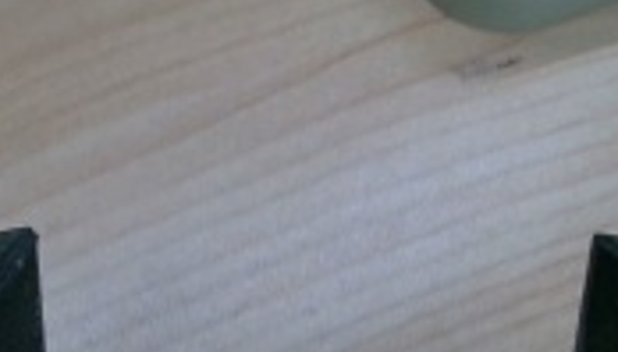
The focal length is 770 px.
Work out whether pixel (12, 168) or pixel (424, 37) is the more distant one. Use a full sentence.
Of pixel (12, 168) and pixel (424, 37), the one farther from the camera is pixel (424, 37).

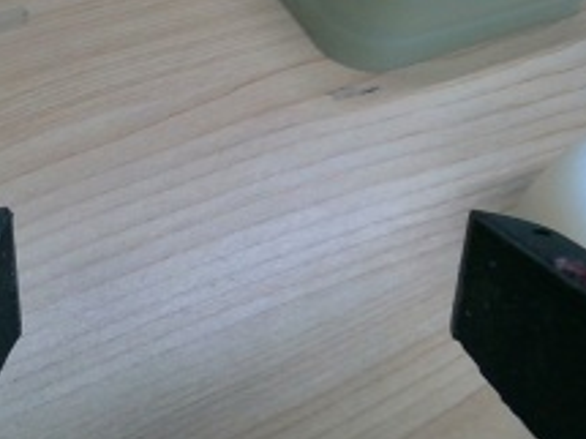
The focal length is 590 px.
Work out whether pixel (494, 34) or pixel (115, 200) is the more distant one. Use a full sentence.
Of pixel (494, 34) and pixel (115, 200), the one farther from the camera is pixel (494, 34).

